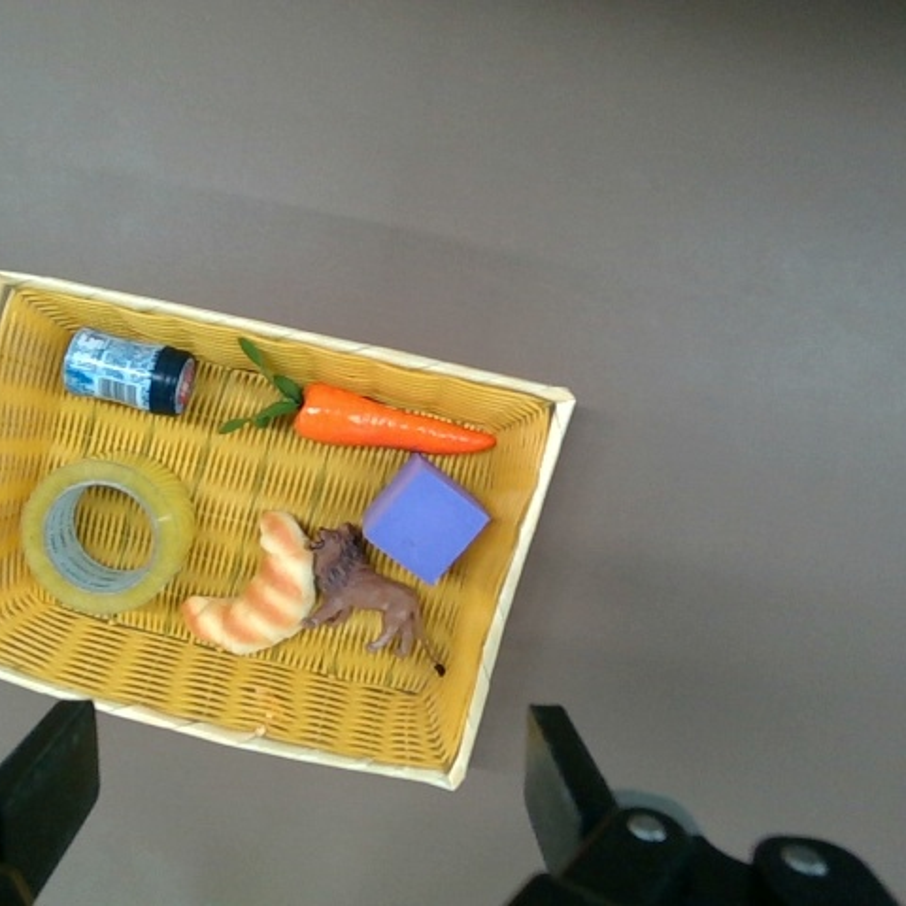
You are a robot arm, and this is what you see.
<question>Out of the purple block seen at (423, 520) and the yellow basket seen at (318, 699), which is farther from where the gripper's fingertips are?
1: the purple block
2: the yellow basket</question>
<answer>2</answer>
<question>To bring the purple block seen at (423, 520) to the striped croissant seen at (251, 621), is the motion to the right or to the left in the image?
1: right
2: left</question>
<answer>2</answer>
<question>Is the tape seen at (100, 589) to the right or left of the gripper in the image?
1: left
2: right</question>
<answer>1</answer>
